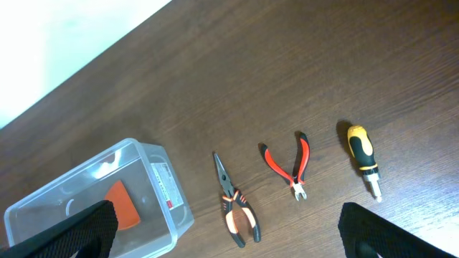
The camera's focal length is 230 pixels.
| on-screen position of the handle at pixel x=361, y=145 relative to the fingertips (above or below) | above |
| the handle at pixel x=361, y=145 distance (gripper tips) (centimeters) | 32 |
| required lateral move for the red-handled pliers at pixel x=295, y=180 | right |
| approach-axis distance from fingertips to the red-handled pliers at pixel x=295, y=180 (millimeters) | 243 |
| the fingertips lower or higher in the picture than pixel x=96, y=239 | higher |
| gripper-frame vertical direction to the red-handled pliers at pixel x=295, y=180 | down |
